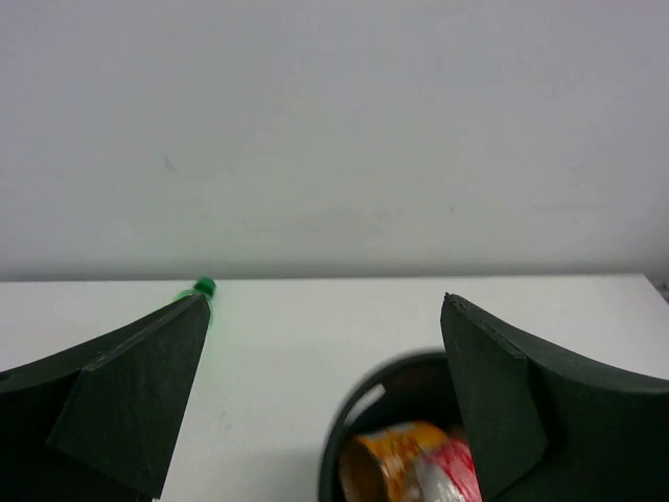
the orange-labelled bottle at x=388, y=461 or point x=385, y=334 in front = orange-labelled bottle at x=388, y=461
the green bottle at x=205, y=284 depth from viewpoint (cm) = 60.9
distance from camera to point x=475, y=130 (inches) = 21.2
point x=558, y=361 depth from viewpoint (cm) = 8.3
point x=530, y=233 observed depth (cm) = 69.7
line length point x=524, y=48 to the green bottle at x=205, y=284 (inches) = 20.4
